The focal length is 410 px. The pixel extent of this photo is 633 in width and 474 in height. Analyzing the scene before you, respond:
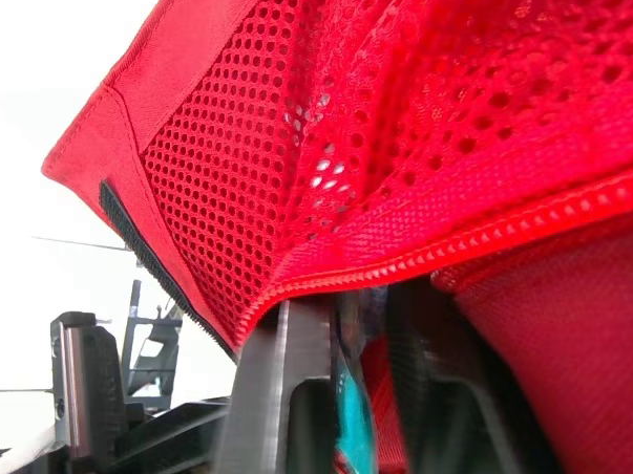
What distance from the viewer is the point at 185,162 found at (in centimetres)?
12.3

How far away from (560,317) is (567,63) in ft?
0.129

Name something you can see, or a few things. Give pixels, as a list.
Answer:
- mesh [318,145]

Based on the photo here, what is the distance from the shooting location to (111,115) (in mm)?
137

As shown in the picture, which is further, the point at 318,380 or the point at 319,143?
the point at 319,143

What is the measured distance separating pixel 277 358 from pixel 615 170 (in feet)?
0.165

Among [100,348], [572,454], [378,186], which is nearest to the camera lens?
[572,454]

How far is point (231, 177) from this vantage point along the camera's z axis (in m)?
0.115

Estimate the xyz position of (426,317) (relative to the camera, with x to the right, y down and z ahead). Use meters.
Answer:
(0.017, 0.013, 0.065)

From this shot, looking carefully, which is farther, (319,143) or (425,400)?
(319,143)

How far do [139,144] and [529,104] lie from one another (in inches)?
4.52

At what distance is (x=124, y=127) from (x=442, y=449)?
5.17 inches

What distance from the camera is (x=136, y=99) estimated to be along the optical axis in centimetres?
13.2

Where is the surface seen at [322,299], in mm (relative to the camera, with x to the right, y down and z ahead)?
(1, 10, 68)

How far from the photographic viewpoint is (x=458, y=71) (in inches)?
2.91

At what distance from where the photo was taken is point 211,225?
117 mm

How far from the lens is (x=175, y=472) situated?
0.105 meters

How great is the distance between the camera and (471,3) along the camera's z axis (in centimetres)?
7.0
